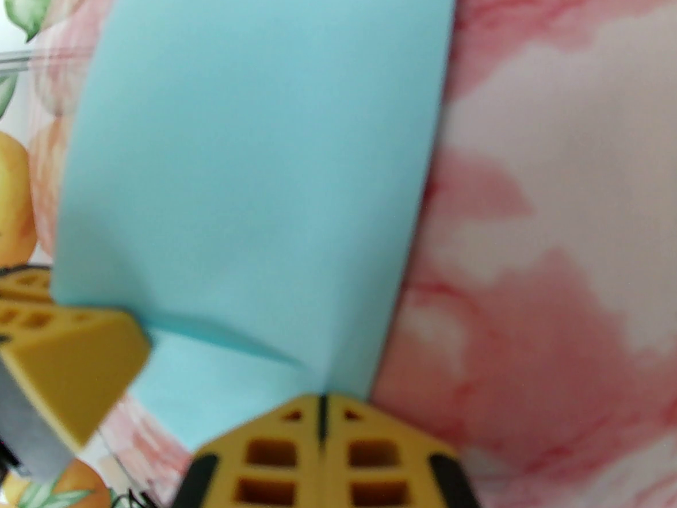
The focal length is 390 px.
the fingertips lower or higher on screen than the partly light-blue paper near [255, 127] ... lower
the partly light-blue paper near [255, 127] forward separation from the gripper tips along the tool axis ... 2.2 cm
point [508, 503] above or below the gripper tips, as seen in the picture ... below
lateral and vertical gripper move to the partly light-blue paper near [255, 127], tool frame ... 1.8 cm left; 6.8 cm up
